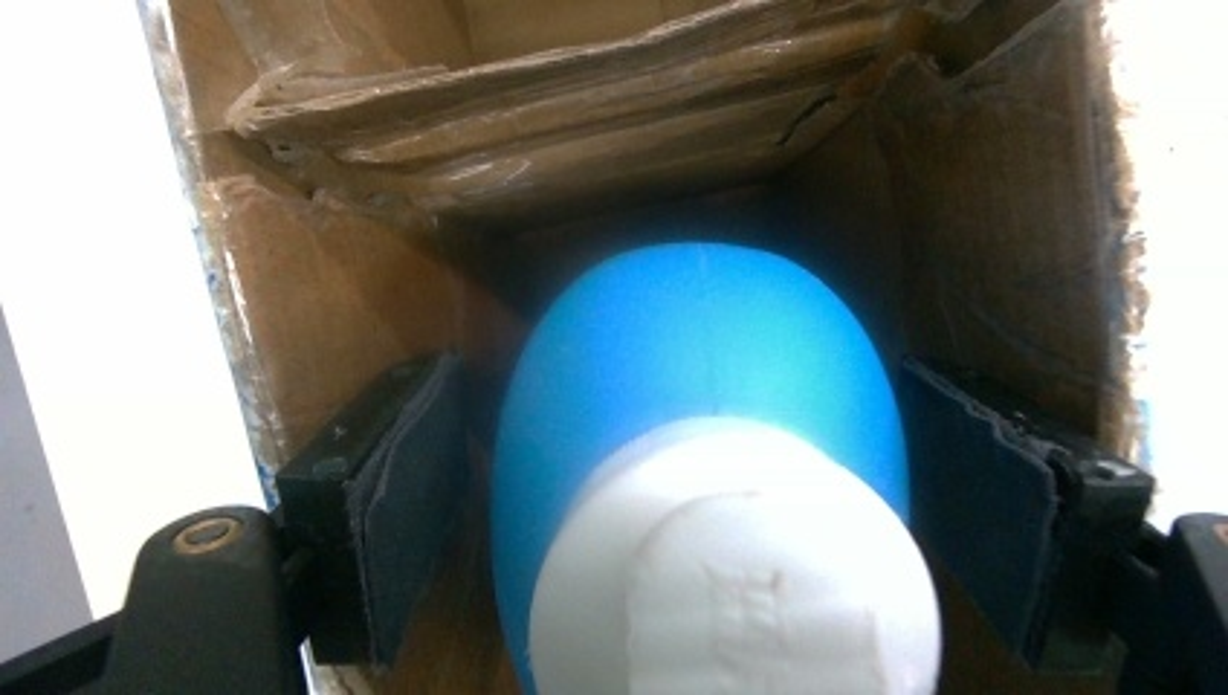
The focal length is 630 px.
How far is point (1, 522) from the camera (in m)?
0.27
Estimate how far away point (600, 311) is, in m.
0.07
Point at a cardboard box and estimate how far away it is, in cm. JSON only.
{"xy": [441, 149], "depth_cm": 10.9}
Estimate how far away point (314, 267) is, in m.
0.09
